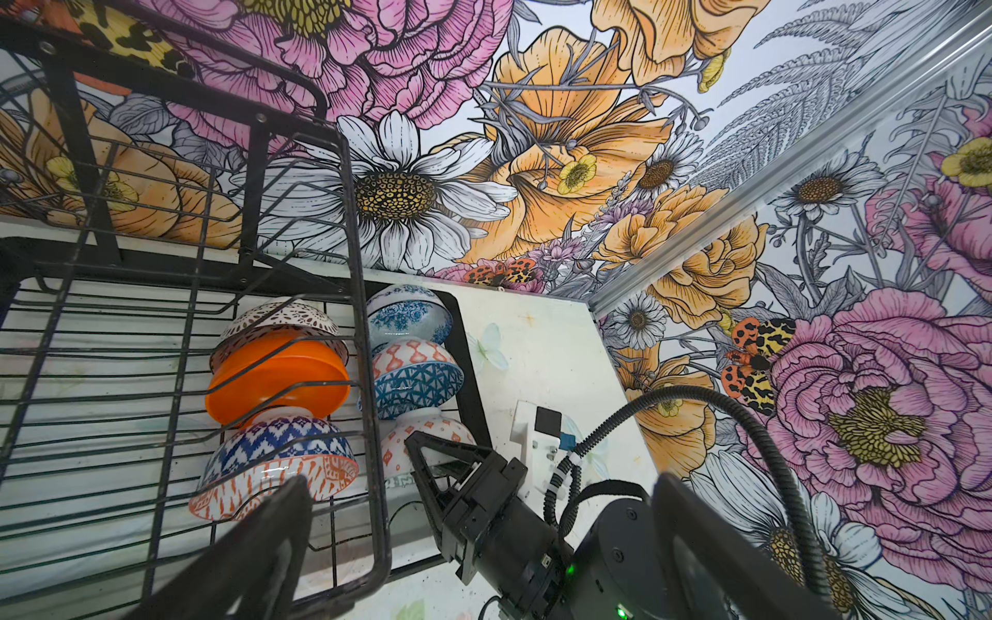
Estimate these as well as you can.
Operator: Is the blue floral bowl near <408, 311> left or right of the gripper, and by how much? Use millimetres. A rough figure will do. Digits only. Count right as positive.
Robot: -84
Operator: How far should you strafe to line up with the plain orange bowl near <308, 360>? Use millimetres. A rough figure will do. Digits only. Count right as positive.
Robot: -150
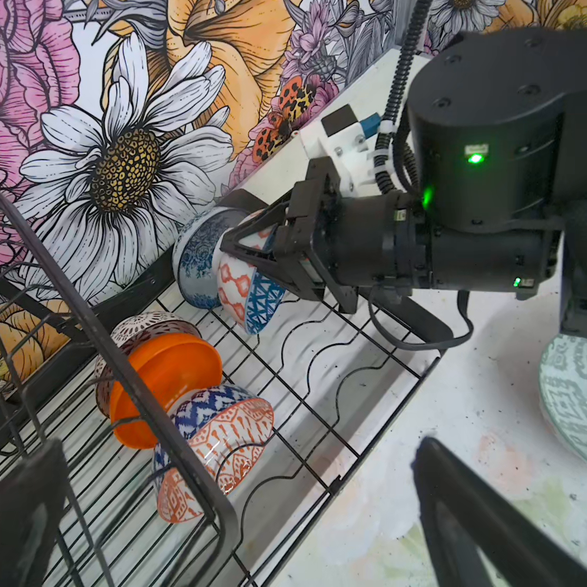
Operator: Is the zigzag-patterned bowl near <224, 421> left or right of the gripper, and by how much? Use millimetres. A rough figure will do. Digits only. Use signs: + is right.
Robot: -11
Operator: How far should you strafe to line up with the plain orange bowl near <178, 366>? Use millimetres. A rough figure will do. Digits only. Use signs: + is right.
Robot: -56
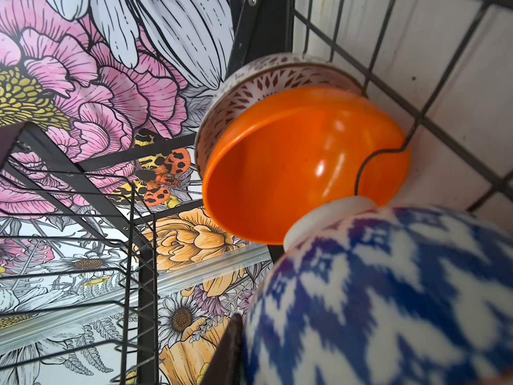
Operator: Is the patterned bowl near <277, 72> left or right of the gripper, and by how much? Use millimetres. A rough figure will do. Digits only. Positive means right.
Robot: +9
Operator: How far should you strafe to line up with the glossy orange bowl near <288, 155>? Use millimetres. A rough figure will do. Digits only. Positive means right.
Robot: +20
